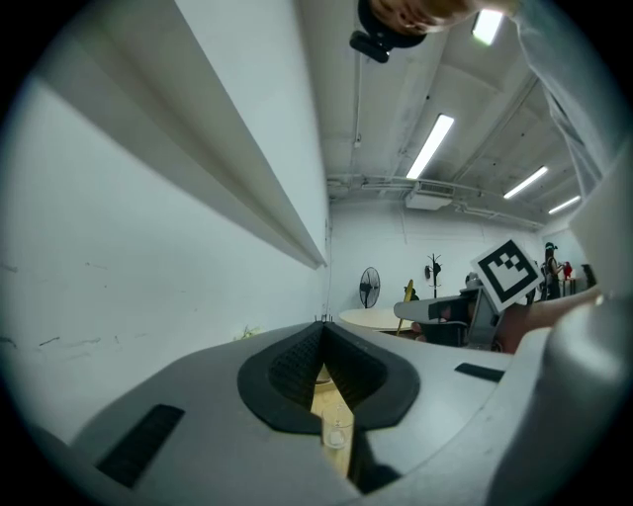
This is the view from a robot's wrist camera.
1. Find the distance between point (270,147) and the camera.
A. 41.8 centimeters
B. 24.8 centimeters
A
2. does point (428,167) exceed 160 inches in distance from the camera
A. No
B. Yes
A
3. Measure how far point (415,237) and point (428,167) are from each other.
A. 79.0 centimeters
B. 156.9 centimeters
B
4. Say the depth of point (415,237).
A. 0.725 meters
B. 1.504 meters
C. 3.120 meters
C
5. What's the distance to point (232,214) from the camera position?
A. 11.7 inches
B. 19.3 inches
B
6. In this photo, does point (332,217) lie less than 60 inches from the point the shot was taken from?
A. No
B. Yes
A
